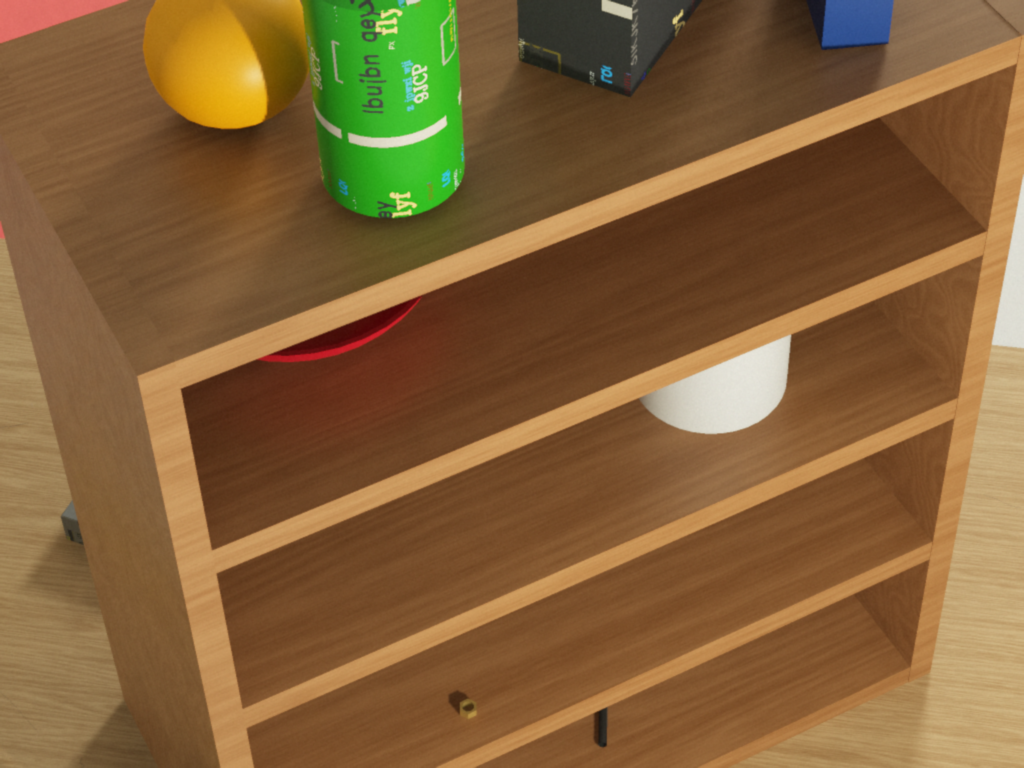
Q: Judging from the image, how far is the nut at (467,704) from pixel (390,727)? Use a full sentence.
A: The nut at (467,704) and pixel (390,727) sit about 0.05m from each other.
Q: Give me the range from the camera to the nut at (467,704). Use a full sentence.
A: As far as I can tell, the nut at (467,704) is 1.38m from the camera.
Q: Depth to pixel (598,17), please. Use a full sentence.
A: Relative to the camera, pixel (598,17) sits at a depth of 1.10m.
